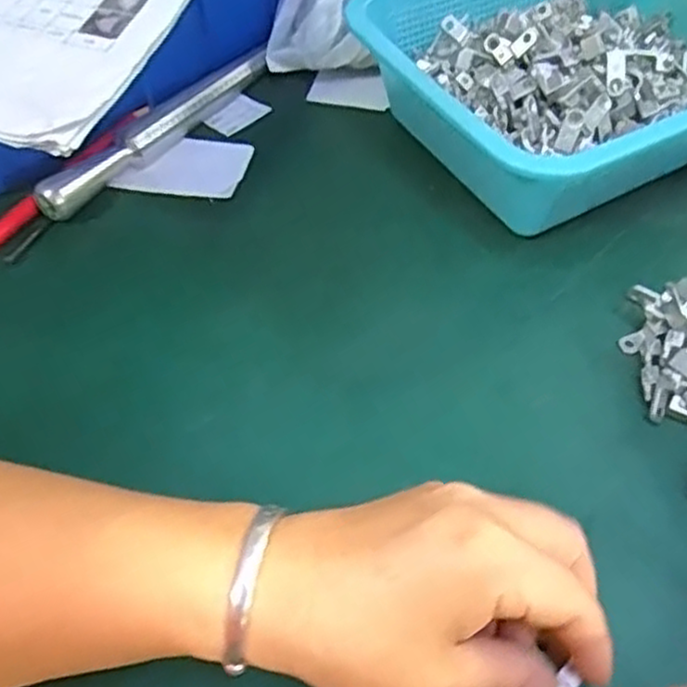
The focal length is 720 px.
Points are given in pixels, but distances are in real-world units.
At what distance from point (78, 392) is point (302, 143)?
216 millimetres

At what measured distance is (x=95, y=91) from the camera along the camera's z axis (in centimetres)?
33.8

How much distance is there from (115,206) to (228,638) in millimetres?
283

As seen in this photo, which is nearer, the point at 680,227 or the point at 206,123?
the point at 680,227

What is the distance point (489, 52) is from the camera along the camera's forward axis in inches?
15.00

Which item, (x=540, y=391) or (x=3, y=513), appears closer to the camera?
(x=3, y=513)

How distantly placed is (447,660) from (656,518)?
0.130 metres

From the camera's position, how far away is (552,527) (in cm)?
24.0

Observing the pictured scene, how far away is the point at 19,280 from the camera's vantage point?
0.398 meters

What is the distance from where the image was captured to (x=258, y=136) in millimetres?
472

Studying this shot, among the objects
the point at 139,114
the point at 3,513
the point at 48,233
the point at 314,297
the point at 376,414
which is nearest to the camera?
the point at 3,513

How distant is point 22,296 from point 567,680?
319 mm

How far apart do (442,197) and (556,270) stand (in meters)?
0.082

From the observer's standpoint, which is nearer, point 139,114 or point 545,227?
point 545,227

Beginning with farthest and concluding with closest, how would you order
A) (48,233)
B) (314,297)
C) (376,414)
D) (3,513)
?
(48,233) > (314,297) > (376,414) > (3,513)

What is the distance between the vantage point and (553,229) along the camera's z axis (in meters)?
0.397

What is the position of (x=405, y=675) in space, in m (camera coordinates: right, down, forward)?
(0.019, 0.099, 0.212)

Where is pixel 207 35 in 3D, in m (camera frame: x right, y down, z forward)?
(-0.086, -0.195, 0.472)

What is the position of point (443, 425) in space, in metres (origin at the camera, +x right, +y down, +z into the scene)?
(0.046, 0.037, 0.325)

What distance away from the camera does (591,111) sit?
1.174ft

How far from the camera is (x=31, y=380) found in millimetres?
363

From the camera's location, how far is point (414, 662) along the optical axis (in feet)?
0.690

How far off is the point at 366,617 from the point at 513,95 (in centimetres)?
26.3
